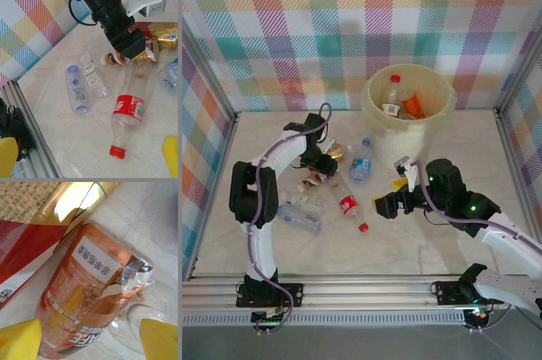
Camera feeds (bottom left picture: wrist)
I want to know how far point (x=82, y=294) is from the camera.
8.4cm.
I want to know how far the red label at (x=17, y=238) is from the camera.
7.0cm.
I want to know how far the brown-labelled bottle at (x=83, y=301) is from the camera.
8.5cm.
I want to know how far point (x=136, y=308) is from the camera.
15.6cm.
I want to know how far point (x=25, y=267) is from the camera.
8.1cm.
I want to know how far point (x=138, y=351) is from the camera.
17.1cm.
